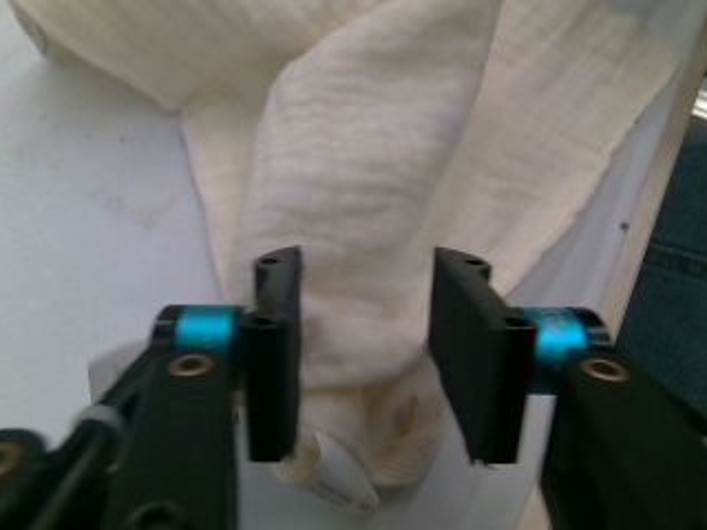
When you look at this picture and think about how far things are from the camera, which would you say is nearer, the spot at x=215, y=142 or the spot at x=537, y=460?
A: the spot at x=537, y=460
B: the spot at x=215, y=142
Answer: A
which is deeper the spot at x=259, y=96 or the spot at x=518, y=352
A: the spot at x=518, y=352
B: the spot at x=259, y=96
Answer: B
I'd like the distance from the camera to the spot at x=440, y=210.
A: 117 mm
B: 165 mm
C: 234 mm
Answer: B
